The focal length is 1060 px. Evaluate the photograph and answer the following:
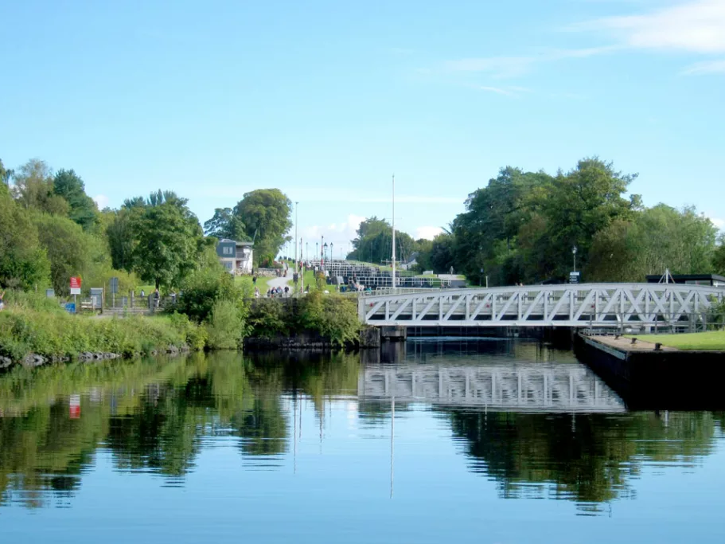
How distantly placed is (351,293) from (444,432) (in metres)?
49.8

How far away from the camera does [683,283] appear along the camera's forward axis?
3042 inches

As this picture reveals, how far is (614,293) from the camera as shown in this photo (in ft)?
236

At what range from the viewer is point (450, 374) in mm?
46455

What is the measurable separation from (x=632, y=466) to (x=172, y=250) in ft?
199

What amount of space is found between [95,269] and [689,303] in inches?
1678

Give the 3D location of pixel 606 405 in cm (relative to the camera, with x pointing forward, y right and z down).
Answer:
(3210, 744, 405)

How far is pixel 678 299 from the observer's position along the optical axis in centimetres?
7230

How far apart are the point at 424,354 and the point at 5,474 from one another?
48570 millimetres

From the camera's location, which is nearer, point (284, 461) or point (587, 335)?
point (284, 461)

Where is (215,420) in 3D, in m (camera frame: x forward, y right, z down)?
(26.97, -3.75, 3.77)

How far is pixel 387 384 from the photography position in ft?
133

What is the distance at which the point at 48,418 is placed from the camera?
26.3 meters

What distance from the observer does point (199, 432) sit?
964 inches

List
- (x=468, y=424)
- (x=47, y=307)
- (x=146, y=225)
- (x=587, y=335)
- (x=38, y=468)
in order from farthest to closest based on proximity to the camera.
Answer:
1. (x=146, y=225)
2. (x=587, y=335)
3. (x=47, y=307)
4. (x=468, y=424)
5. (x=38, y=468)

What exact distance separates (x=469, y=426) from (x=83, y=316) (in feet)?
110

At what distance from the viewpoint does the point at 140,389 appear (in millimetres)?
35031

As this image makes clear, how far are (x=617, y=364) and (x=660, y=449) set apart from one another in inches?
750

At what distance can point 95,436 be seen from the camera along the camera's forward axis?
23199 mm

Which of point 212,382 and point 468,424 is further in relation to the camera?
point 212,382

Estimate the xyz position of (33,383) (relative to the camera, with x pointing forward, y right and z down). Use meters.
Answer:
(36.17, -11.20, 3.80)

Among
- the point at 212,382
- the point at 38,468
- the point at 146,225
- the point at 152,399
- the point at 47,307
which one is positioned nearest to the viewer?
the point at 38,468
